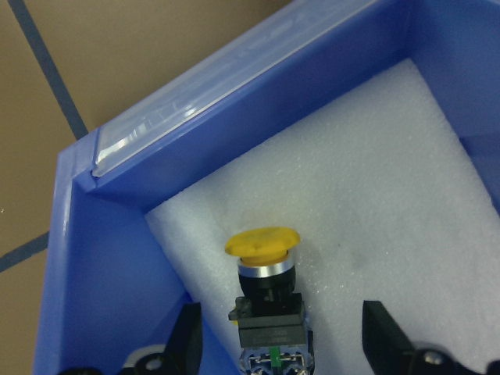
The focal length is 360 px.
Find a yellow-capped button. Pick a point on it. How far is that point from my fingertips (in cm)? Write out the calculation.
Where the fingertips would meet: at (280, 318), depth ≈ 16.0 cm
Yellow-capped button: at (262, 246), depth ≈ 17.8 cm
Ahead = object depth − fingertip depth = 17.8 − 16.0 = 1.8 cm
Right of the fingertips ≈ -0.7 cm
Down from the fingertips ≈ -2.9 cm
Straight-line distance = √(ahead² + right² + down²) = √(1.8² + (-0.7)² + (-2.9)²) = 3.5 cm
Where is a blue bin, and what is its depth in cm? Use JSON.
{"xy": [115, 296], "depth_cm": 15.3}
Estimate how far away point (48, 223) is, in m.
0.24
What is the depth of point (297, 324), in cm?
17.5
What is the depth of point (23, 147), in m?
0.24
